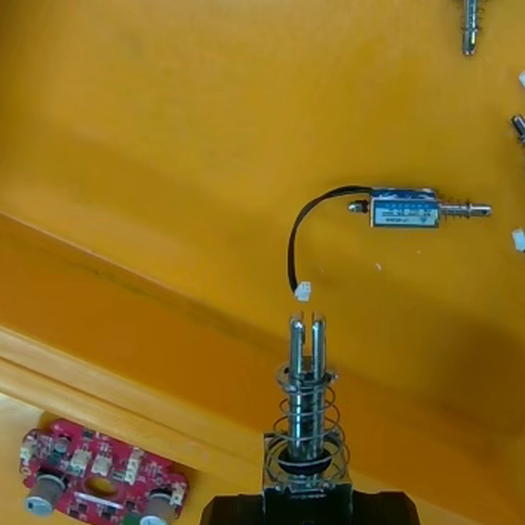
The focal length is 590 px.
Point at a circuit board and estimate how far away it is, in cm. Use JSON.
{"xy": [97, 479], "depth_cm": 32.0}
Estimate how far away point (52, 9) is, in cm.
23.7
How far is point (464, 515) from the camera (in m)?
0.24
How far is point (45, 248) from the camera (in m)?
0.27
